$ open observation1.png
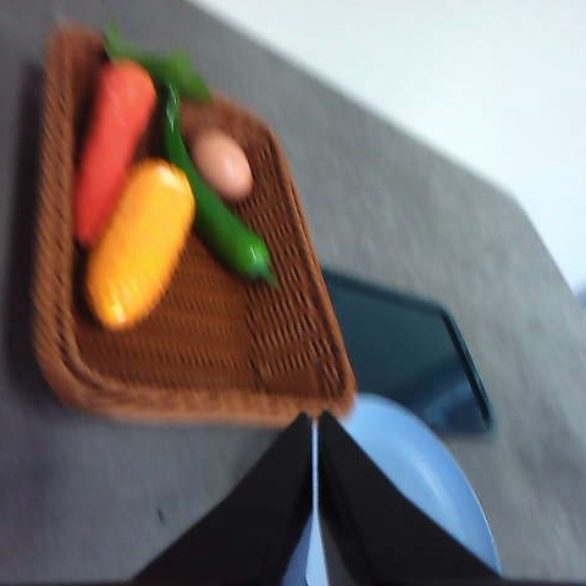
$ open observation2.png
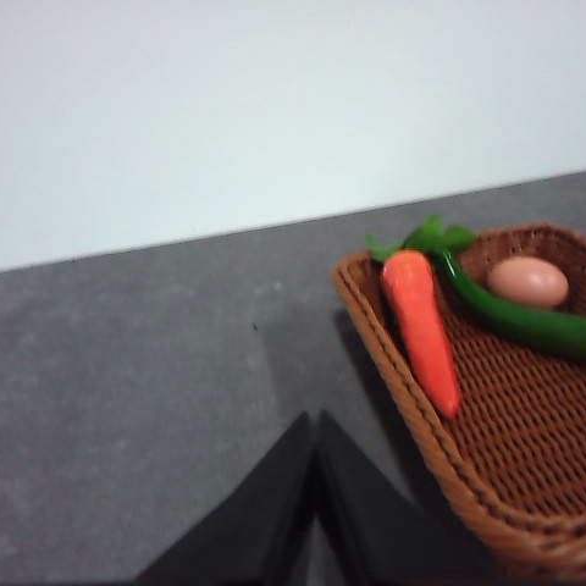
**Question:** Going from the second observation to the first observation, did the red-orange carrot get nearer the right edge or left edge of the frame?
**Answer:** Left edge.

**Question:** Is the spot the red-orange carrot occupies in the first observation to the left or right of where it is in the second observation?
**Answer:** Left.

